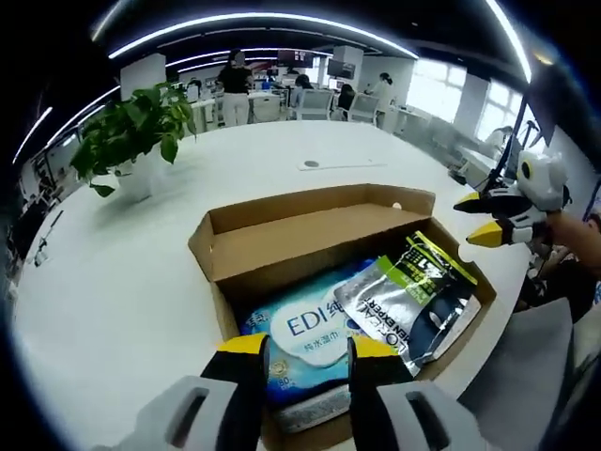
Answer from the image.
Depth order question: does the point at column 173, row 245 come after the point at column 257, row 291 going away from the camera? yes
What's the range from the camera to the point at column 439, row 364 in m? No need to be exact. 0.12 m
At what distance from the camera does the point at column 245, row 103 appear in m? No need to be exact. 2.02 m
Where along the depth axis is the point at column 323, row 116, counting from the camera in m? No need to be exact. 2.33 m
